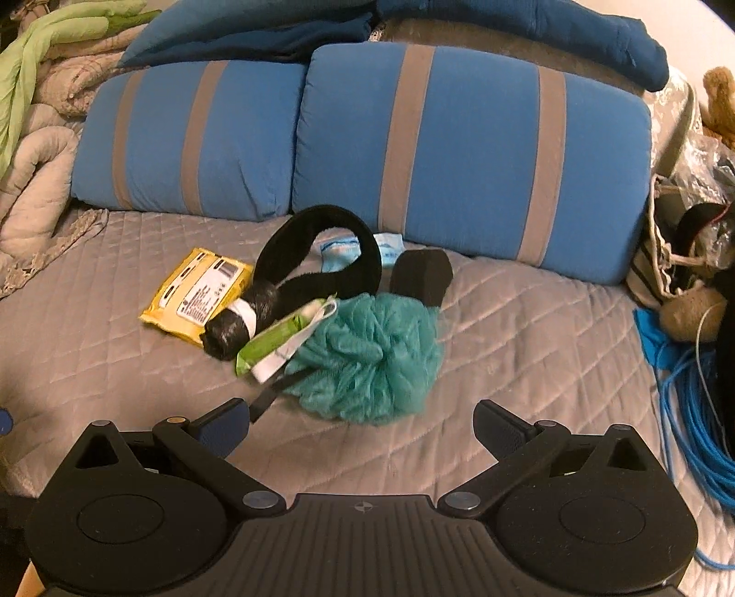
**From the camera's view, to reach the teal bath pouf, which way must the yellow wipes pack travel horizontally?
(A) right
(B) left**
(A) right

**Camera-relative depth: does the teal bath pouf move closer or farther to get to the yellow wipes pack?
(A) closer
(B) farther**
(B) farther

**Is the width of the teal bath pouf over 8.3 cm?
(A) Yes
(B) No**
(A) Yes

